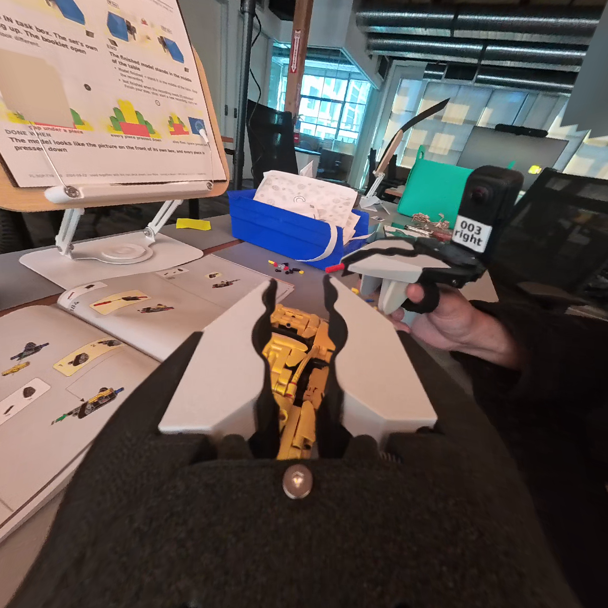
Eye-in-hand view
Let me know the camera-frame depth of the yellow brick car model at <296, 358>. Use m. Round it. 0.22 m
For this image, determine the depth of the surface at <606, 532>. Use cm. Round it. 19 cm
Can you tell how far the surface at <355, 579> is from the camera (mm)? 39 mm
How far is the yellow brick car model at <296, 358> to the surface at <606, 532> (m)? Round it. 0.27 m
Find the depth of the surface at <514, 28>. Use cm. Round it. 356 cm
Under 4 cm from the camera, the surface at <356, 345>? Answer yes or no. No
